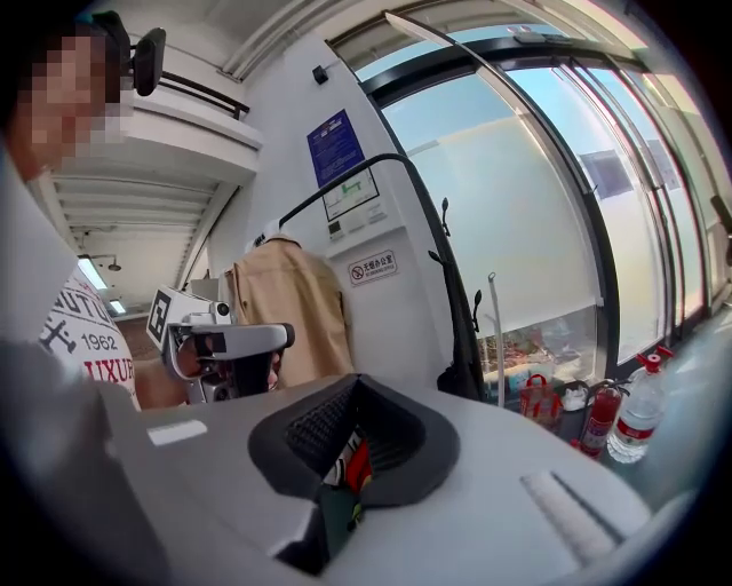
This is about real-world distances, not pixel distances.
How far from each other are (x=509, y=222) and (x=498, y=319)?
0.581m

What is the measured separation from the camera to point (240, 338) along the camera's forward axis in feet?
0.453

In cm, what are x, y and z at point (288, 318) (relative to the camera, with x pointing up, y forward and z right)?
(-11.4, 66.3, -30.3)

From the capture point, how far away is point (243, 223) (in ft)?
4.298

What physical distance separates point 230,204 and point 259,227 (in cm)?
79.2

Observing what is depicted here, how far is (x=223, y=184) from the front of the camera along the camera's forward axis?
132.9 cm

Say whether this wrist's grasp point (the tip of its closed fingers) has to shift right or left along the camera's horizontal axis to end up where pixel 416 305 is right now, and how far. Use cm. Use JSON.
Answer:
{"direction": "right", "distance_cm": 23.8}

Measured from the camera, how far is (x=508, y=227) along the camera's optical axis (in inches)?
30.50

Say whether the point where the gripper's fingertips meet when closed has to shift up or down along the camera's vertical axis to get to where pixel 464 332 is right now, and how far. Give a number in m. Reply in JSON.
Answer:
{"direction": "down", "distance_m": 0.061}

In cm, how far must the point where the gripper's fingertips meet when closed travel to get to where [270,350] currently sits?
8.8

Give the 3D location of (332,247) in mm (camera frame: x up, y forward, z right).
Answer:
(219, 860, -160)

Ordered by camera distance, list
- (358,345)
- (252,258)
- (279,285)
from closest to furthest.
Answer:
1. (252,258)
2. (279,285)
3. (358,345)

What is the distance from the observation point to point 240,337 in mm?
138

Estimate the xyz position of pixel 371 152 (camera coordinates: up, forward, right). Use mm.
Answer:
(673, 713, 37)

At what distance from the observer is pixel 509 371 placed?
0.921 metres

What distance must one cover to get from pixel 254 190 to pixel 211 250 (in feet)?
4.093

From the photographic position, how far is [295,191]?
3.175 ft

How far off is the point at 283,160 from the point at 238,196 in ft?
2.383

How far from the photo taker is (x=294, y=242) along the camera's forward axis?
80.5cm

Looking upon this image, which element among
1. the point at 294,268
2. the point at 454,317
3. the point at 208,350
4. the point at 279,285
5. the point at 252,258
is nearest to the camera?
the point at 208,350

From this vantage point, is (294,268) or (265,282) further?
(294,268)

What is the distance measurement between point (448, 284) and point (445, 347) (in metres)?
0.364

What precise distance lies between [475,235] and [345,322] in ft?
2.867

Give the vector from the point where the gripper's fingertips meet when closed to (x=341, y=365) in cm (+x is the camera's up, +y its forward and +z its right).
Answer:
(-29.1, 64.6, -9.5)

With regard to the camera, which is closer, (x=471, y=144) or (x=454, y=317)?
(x=454, y=317)

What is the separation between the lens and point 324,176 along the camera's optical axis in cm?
84.5

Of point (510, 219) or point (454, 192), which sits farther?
point (454, 192)
